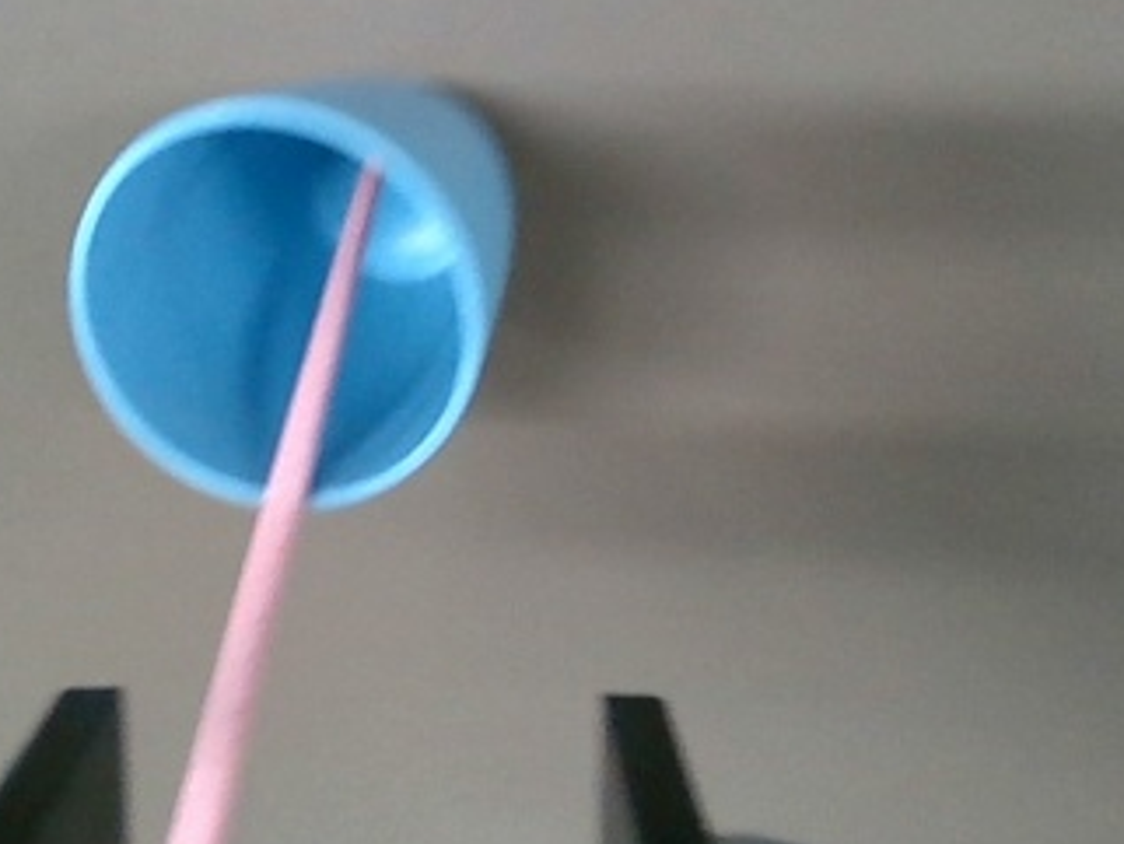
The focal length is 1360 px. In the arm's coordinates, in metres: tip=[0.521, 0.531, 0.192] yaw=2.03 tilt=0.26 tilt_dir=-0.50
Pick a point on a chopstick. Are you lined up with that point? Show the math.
Chopstick: pixel (260, 621)
Going straight down, the gripper lands at: (569, 312)
Gap right in the image ≈ -0.033 m
Gap up in the image ≈ -0.012 m
Image right, in the arm's axes = (cos(yaw), sin(yaw)) = (cos(2.03), sin(2.03)) = (-0.443, 0.896)
Image up, in the arm's axes = (-sin(yaw), cos(yaw)) = (-0.896, -0.443)
Move = gap right × image right + gap up × image up = -0.033 × (-0.443, 0.896) + (-0.012) × (-0.896, -0.443) = (0.025, -0.024) m
Goal = tip + move = (0.521, 0.531) + (0.025, -0.024) = (0.546, 0.507) m
Length of the move = √(0.025² + (-0.024)²) = 0.035 m
Lined up (within 0.02 m)? 0.035 ≥ 0.02, so no
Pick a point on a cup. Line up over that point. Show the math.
Cup: pixel (176, 306)
Going straight down, the gripper lands at: (569, 312)
Gap right in the image ≈ -0.074 m
Gap up in the image ≈ 0.019 m
Image right, in the arm's axes = (cos(yaw), sin(yaw)) = (cos(2.03), sin(2.03)) = (-0.443, 0.896)
Image up, in the arm's axes = (-sin(yaw), cos(yaw)) = (-0.896, -0.443)
Move = gap right × image right + gap up × image up = -0.074 × (-0.443, 0.896) + 0.019 × (-0.896, -0.443) = (0.016, -0.075) m
Goal = tip + move = (0.521, 0.531) + (0.016, -0.075) = (0.537, 0.456) m
Length of the move = √(0.016² + (-0.075)²) = 0.077 m
Already lined up (within 0.02 m)? 0.077 ≥ 0.02, so no
